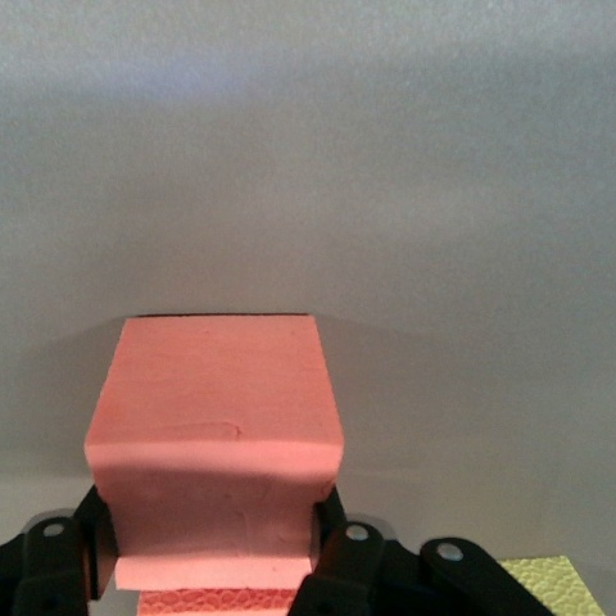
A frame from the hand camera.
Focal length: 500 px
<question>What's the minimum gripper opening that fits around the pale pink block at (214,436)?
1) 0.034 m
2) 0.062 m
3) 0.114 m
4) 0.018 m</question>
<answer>2)</answer>
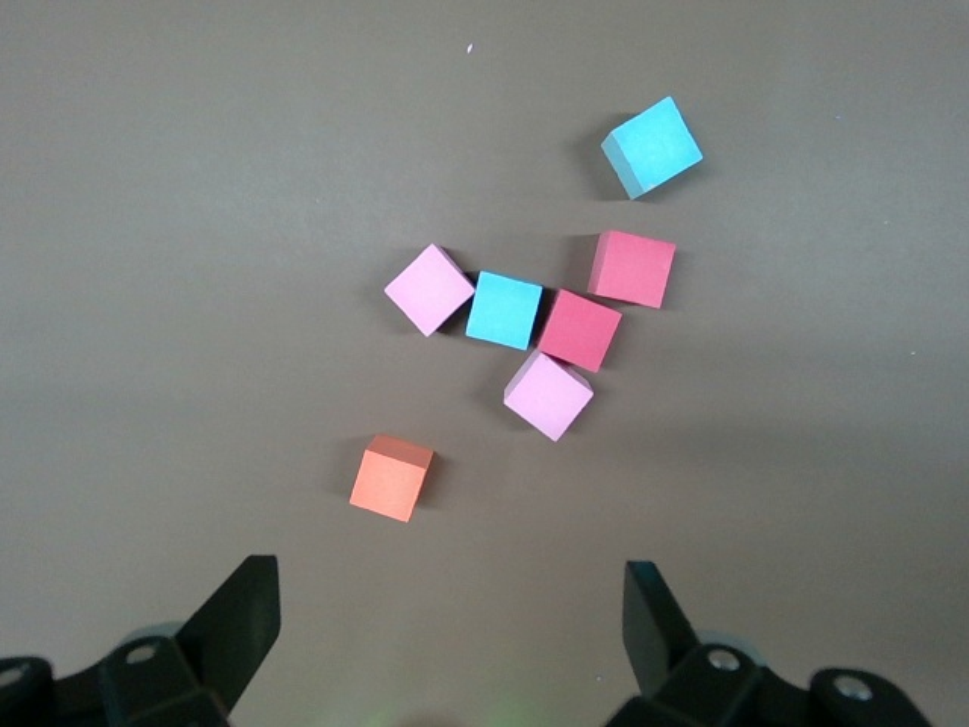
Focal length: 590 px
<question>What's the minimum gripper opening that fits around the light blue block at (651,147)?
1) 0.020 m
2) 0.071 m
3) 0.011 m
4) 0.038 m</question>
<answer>2)</answer>
